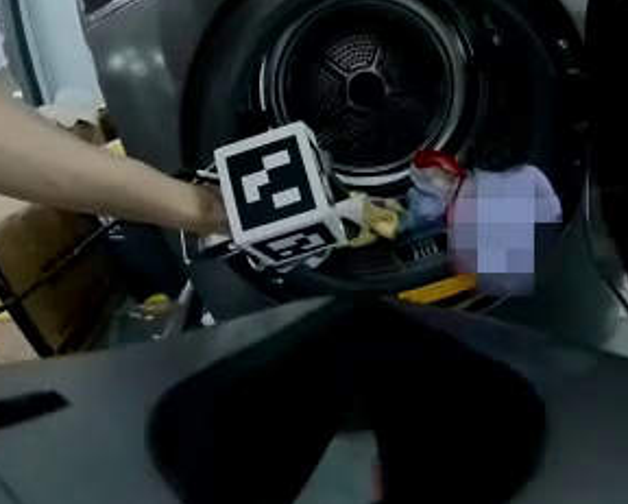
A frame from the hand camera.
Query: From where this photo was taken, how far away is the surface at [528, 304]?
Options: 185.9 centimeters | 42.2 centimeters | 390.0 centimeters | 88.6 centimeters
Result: 42.2 centimeters
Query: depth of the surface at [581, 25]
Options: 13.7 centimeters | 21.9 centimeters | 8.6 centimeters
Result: 21.9 centimeters
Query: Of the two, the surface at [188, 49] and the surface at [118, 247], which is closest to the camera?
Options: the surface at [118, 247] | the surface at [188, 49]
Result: the surface at [188, 49]
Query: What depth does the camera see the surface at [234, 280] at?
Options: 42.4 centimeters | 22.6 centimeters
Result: 42.4 centimeters
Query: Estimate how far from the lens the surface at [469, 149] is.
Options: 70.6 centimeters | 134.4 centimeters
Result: 70.6 centimeters
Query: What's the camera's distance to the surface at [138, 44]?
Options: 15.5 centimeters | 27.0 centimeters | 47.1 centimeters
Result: 27.0 centimeters
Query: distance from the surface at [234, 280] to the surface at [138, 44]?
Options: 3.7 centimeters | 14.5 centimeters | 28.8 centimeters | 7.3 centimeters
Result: 28.8 centimeters
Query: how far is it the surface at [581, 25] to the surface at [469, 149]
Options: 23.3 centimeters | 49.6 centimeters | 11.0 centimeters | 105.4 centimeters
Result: 49.6 centimeters
